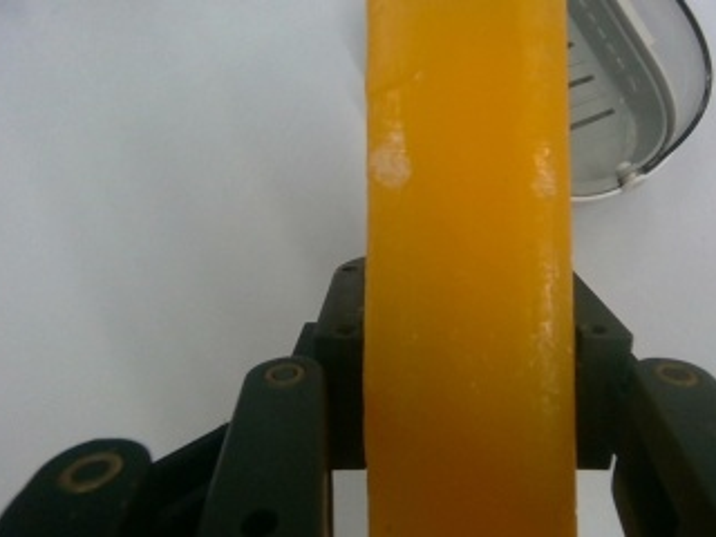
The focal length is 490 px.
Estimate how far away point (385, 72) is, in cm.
7.2
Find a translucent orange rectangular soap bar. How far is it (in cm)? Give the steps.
Position in the image: (470, 330)
Edge pixels: (368, 268), (569, 268)
Size in the image = 569 − 368 = 201 px
Physical size ≈ 3.0 cm
Distance = focal length × physical size / size in the image = 490 × 3.0 / 201 = 7.3 cm
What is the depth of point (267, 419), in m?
0.063
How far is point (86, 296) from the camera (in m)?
0.210
